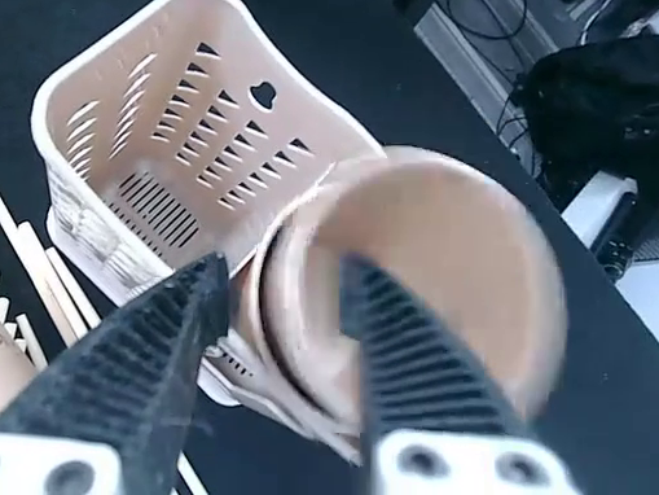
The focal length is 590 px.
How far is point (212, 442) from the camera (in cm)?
29.6
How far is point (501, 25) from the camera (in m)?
1.151
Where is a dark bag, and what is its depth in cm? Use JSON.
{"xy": [606, 106], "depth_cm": 99.3}
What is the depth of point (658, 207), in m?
0.903
